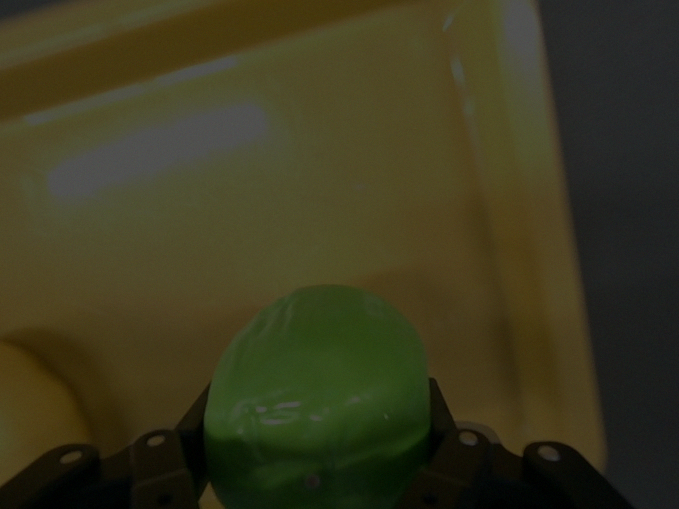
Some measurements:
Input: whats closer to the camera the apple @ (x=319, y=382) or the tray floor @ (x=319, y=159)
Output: The apple.
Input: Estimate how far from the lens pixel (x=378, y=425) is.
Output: 10.6 centimeters.
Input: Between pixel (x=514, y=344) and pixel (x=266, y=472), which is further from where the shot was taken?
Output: Pixel (x=514, y=344).
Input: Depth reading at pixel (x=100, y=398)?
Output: 21.6 centimeters.
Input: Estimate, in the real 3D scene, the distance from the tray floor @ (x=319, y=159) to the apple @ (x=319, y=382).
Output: 11.3 centimeters.
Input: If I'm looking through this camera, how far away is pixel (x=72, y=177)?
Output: 19.4 centimeters.
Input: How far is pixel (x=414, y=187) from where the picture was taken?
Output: 18.8 centimeters.
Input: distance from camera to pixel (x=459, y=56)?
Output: 17.6 centimeters.
